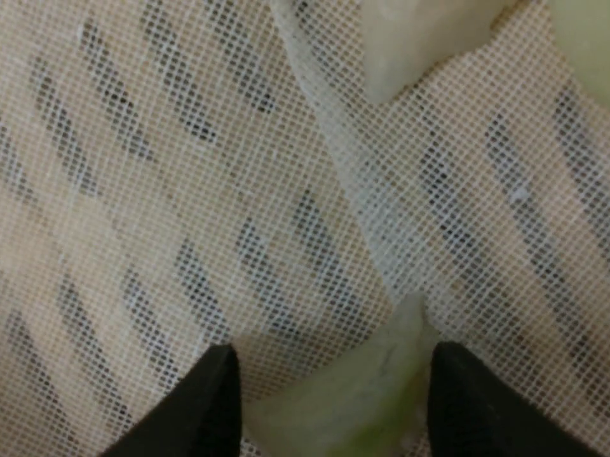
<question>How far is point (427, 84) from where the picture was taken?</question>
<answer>4.6 inches</answer>
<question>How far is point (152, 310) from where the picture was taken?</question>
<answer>4.9 inches</answer>
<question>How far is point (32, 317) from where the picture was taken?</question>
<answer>5.0 inches</answer>
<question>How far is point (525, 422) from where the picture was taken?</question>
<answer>3.2 inches</answer>
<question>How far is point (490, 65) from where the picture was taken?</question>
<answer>4.5 inches</answer>
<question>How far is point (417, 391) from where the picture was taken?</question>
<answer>4.7 inches</answer>
